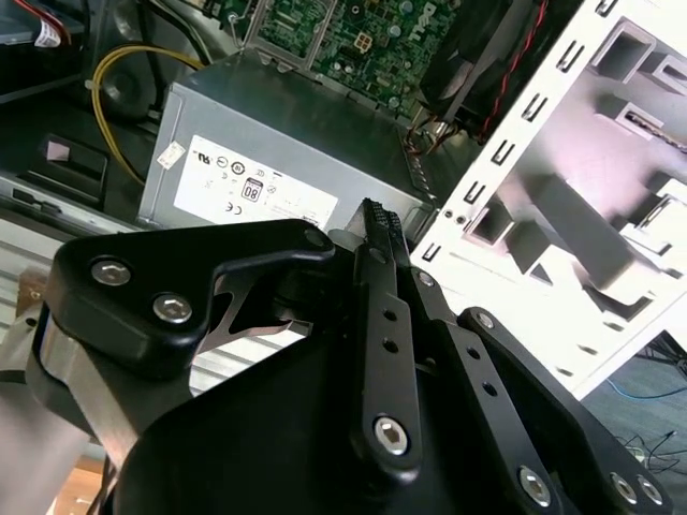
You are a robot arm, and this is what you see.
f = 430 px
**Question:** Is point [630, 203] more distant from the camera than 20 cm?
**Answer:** Yes.

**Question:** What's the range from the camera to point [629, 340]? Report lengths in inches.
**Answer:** 18.6

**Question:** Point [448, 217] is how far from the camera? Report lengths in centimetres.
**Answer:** 20.7

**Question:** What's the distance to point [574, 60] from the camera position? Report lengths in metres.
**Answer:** 0.168

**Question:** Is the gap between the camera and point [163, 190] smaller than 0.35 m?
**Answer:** Yes.

